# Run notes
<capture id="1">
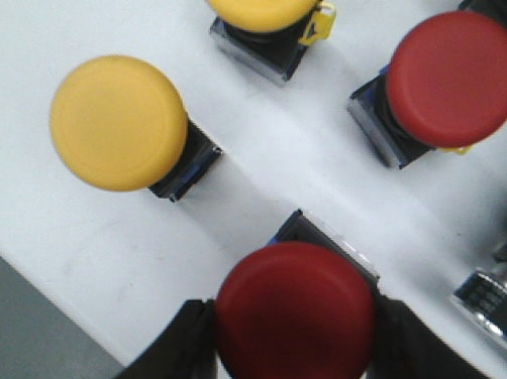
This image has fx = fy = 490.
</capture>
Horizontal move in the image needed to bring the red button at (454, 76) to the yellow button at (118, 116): left.
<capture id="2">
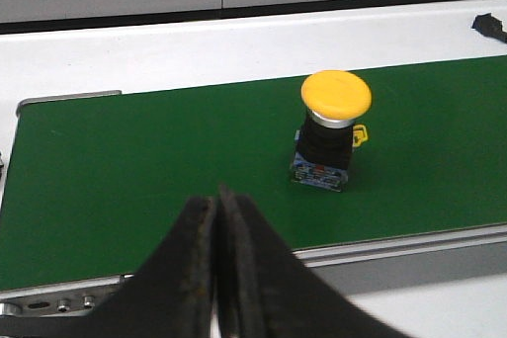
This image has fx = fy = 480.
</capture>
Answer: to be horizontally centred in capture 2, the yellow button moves left.
